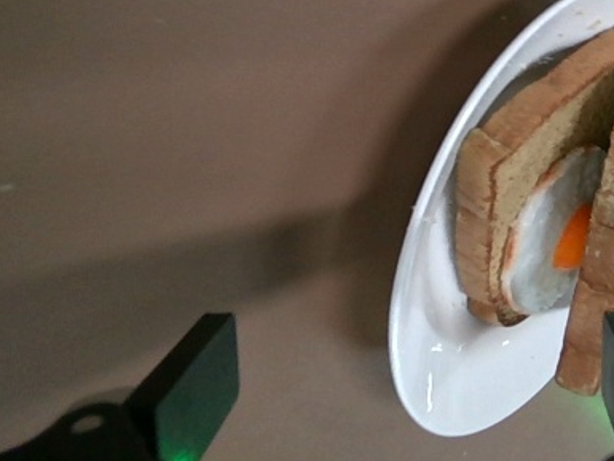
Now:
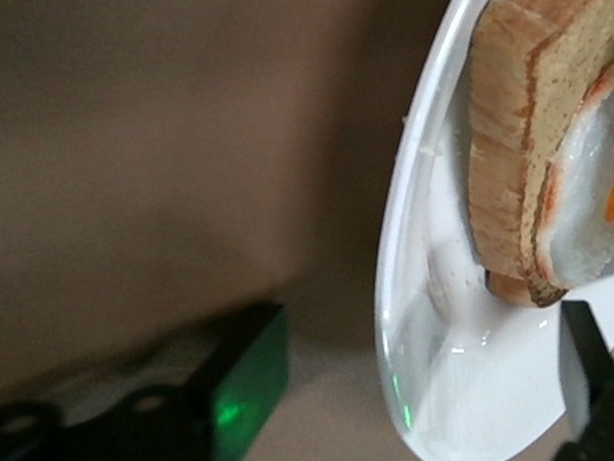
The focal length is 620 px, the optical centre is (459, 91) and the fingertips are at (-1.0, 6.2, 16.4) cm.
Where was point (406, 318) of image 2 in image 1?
[411, 323]
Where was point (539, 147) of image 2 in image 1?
[502, 217]
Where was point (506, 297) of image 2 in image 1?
[481, 317]
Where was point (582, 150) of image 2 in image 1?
[534, 219]
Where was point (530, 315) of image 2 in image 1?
[498, 331]
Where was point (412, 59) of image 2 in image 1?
[421, 164]
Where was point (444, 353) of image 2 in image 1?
[429, 351]
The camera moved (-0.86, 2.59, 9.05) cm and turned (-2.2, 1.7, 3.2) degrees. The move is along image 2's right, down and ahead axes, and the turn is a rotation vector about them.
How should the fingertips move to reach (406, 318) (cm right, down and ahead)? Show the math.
In image 1: (411, 323)
Lens distortion: small
Without the rotation = (411, 323) rotated by (2.2, -1.7, -3.2) degrees = (405, 300)
Parallax in y = 300 - 318 = -18 px
Pixels from centre = 300 - 91 = 209 px
Depth = (focal length * move down - pixels from centre * move ahead) / parallax = (620 * 2.59 - 209 * 9.05) / (-18) = (1605.8 - 1891.45) / (-18) = -285.65 / (-18) = 15.9 cm
Right of the camera = (x - centre x) * depth / focal length = (406 - 459) * 15.9 / 620 = -1.4 cm
Down from the camera = (y - centre y) * depth / focal length = (318 - 91) * 15.9 / 620 = 5.8 cm
From the fingertips = (right, down, depth) - fingertips = (-1.4, 5.8, 15.9) - (-1.0, 6.2, 16.4) = (-0.4, -0.4, -0.5) cm
If I closed now, would that point be between the fingertips? yes
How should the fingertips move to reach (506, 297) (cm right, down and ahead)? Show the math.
In image 1: (481, 317)
Lens distortion: small
Without the rotation = (481, 317) rotated by (2.2, -1.7, -3.2) degrees = (474, 289)
Parallax in x = 474 - 506 = -32 px
Pixels from centre = 474 - 459 = 15 px
Depth = (focal length * move right - pixels from centre * move ahead) / parallax = (620 * (-0.86) - 15 * 9.05) / (-32) = (-533.2 - 135.75) / (-32) = -668.95 / (-32) = 20.9 cm
Right of the camera = (x - centre x) * depth / focal length = (506 - 459) * 20.9 / 620 = 1.6 cm
Down from the camera = (y - centre y) * depth / focal length = (297 - 91) * 20.9 / 620 = 6.9 cm
From the fingertips = (right, down, depth) - fingertips = (1.6, 6.9, 20.9) - (-1.0, 6.2, 16.4) = (2.6, 0.7, 4.5) cm
If I closed now, would that point be between the fingertips? no
